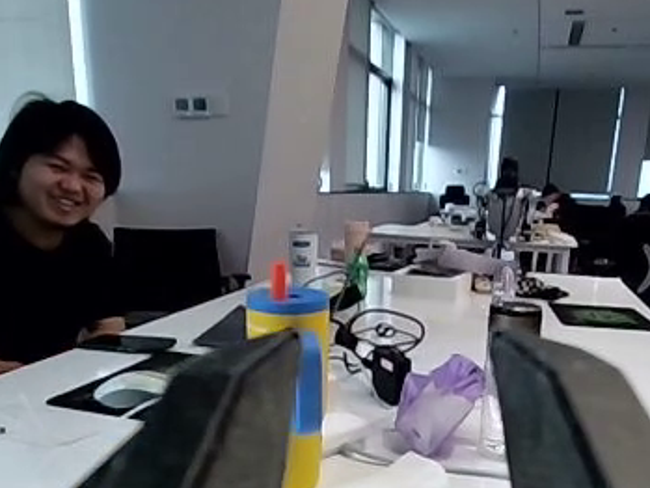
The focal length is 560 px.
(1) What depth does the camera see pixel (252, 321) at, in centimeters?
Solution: 55.1 cm.
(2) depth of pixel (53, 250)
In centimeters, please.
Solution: 120.9 cm.
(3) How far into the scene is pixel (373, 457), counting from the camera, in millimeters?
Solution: 635 mm.
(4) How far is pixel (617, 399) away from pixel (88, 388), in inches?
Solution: 35.4 in.
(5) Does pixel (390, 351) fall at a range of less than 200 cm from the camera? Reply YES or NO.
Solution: YES.
